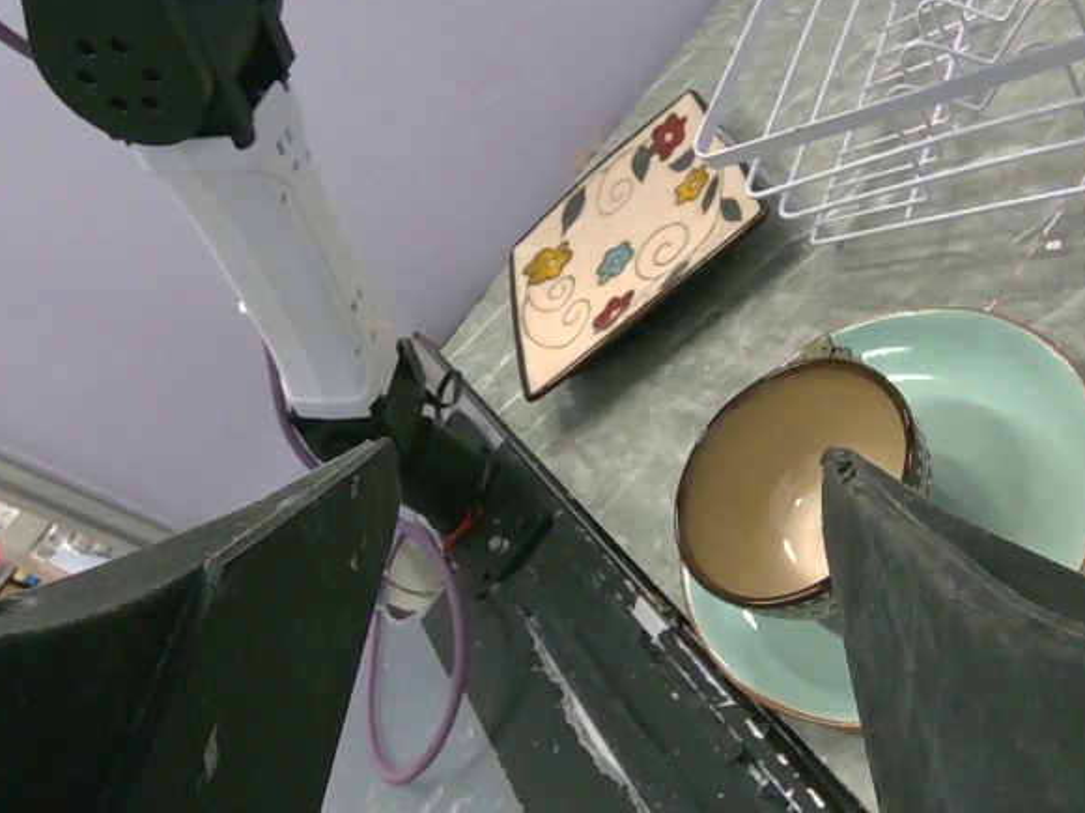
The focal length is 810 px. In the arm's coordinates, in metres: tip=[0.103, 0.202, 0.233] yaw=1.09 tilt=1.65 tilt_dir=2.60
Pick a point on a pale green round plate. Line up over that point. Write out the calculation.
Pale green round plate: at (996, 391)
Going straight down, the gripper lands at: (1056, 787)
Error right in the image ≈ 0.034 m, after correcting for the viewing angle (in raw pixels, the point is left of the landing spot)
Error up in the image ≈ 0.152 m
Image right, in the arm's axes = (cos(yaw), sin(yaw)) = (cos(1.09), sin(1.09)) = (0.462, 0.887)
Image up, in the arm's axes = (-sin(yaw), cos(yaw)) = (-0.887, 0.462)
Move = error right × image right + error up × image up = 0.034 × (0.462, 0.887) + 0.152 × (-0.887, 0.462) = (-0.119, 0.100) m
New position = tip + move = (0.103, 0.202) + (-0.119, 0.100) = (-0.016, 0.302) m
Length of the move = √((-0.119)² + 0.100²) = 0.155 m
Lined up already (within 0.02 m)? 0.155 ≥ 0.02, so no
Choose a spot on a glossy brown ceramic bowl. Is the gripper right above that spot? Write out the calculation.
Glossy brown ceramic bowl: at (826, 406)
Going straight down, the gripper lands at: (1056, 787)
Error right in the image ≈ -0.029 m
Error up in the image ≈ 0.151 m
Image right, in the arm's axes = (cos(yaw), sin(yaw)) = (cos(1.09), sin(1.09)) = (0.462, 0.887)
Image up, in the arm's axes = (-sin(yaw), cos(yaw)) = (-0.887, 0.462)
Move = error right × image right + error up × image up = -0.029 × (0.462, 0.887) + 0.151 × (-0.887, 0.462) = (-0.147, 0.044) m
New position = tip + move = (0.103, 0.202) + (-0.147, 0.044) = (-0.044, 0.246) m
Length of the move = √((-0.147)² + 0.044²) = 0.153 m
Lined up (within 0.02 m)? 0.153 ≥ 0.02, so no
